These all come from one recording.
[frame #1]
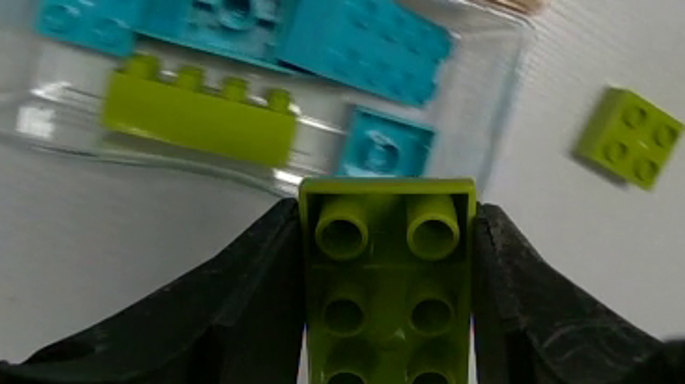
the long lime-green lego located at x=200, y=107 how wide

0.022 meters

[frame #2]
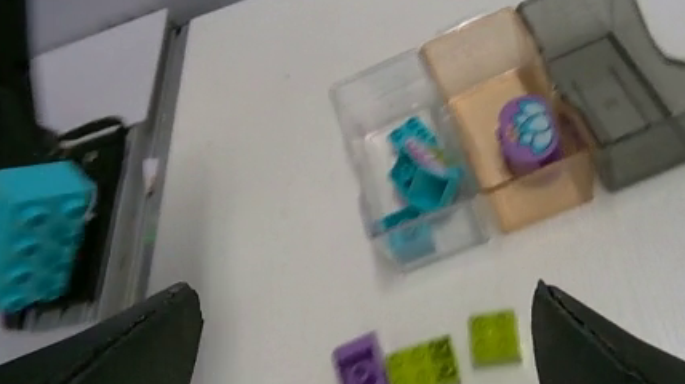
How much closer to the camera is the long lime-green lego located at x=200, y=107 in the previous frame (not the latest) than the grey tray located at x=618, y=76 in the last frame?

0.262 meters

